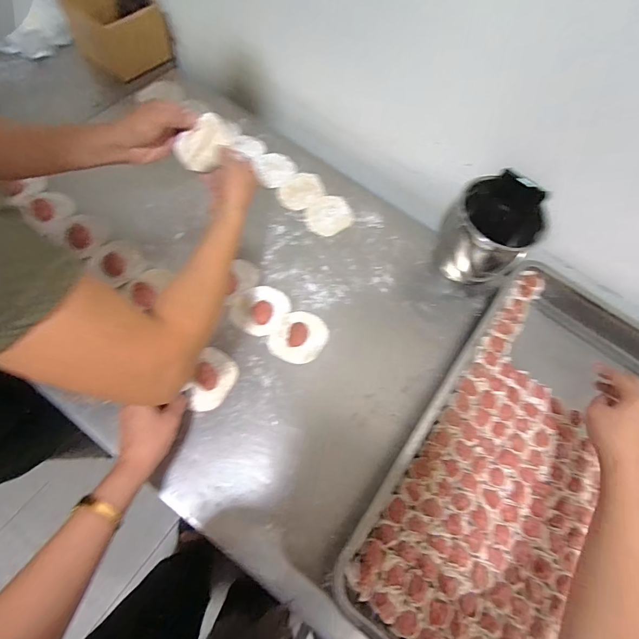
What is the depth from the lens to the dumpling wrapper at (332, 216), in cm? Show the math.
Edges: (306, 227), (348, 203)
Real span across the view ≈ 8.8 cm
Span in pixels = √((348 − 306)² + (227 − 203)²) = 48 px
Focal length ≈ 370 px
Distance = focal length × real span / span in pixels = 370 × 8.8 / 48 = 67.8 cm
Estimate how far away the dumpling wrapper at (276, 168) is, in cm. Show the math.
Edges: (255, 170), (297, 170)
Real span across the view ≈ 7.9 cm
Span in pixels = 297 − 255 = 42 px
Distance = focal length × real span / span in pixels = 370 × 7.9 / 42 = 69.6 cm
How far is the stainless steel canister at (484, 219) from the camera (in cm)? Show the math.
Edges: (530, 180), (449, 279)
Real span across the view ≈ 21.0 cm
Span in pixels = √((530 − 449)² + (279 − 180)²) = 128 px
Distance = focal length × real span / span in pixels = 370 × 21.0 / 128 = 60.7 cm
